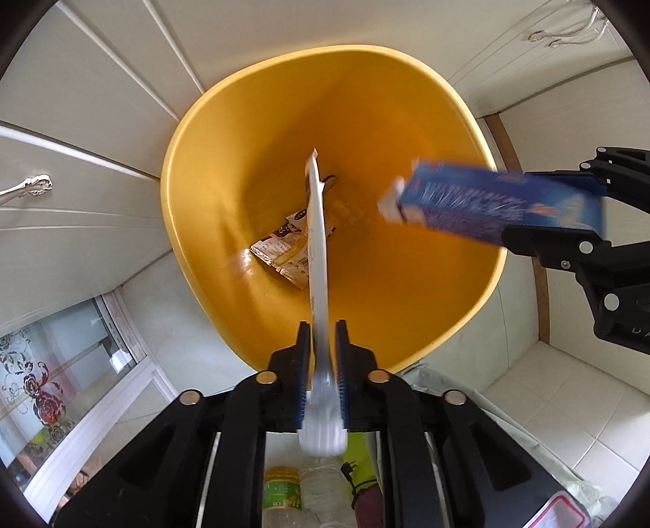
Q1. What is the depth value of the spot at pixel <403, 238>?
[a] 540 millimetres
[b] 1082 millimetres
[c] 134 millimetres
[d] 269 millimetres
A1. [d] 269 millimetres

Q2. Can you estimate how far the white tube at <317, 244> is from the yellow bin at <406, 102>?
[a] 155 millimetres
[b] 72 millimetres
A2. [a] 155 millimetres

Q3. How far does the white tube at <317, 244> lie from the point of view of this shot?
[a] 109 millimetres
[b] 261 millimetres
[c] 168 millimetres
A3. [a] 109 millimetres

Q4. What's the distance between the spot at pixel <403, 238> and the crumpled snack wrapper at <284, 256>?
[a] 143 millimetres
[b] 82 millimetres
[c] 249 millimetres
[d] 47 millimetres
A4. [a] 143 millimetres

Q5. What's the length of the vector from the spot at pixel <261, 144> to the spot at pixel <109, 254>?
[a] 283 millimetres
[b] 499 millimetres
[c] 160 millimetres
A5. [a] 283 millimetres

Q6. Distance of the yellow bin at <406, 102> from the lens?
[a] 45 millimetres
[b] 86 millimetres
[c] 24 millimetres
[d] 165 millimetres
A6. [d] 165 millimetres

